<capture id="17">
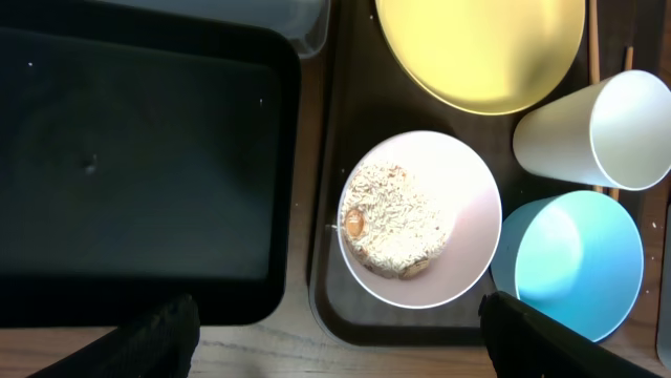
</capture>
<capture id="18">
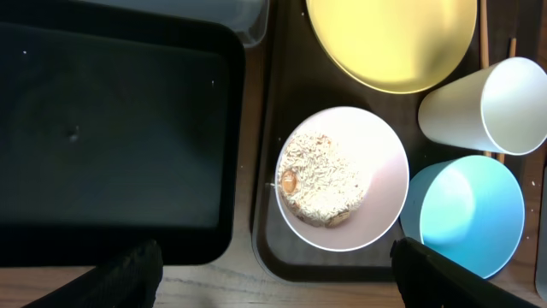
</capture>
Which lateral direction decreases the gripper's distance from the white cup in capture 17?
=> right
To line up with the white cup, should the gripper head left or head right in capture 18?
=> right
